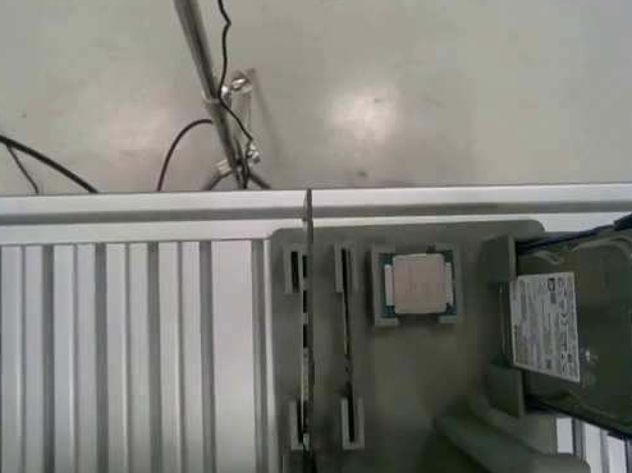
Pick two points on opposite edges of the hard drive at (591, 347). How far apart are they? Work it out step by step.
Actual size ~ 10.4 cm
Opposite edges: (591, 233), (591, 422)
Size in pixels = 422 - 233 = 189 px
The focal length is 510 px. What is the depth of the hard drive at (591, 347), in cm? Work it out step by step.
Depth = focal length * actual size / size in pixels = 510 * 10.4 / 189 = 28.1 cm
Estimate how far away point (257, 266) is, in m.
0.386
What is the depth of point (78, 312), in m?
0.382
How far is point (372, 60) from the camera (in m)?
1.290
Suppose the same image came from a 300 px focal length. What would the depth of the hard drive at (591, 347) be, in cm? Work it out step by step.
Depth = focal length * actual size / size in pixels = 300 * 10.4 / 189 = 16.5 cm
